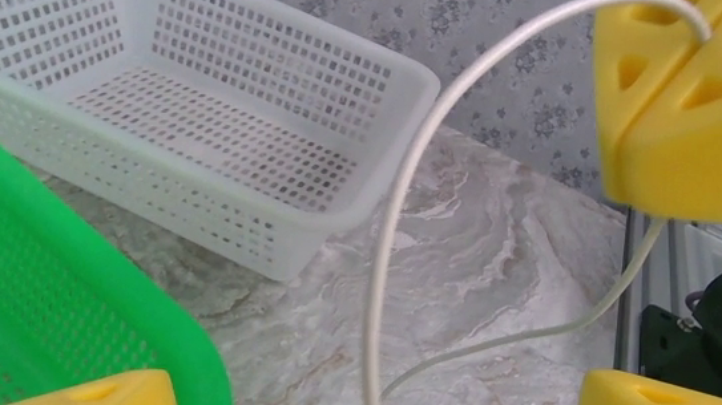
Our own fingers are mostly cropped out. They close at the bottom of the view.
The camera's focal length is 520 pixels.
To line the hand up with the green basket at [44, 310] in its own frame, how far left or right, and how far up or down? You'd move 17.6 centimeters left and 9.9 centimeters down.
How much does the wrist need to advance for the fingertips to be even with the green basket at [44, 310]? Looks like 15.4 centimeters.
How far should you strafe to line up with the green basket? Approximately 17.6 centimeters left.
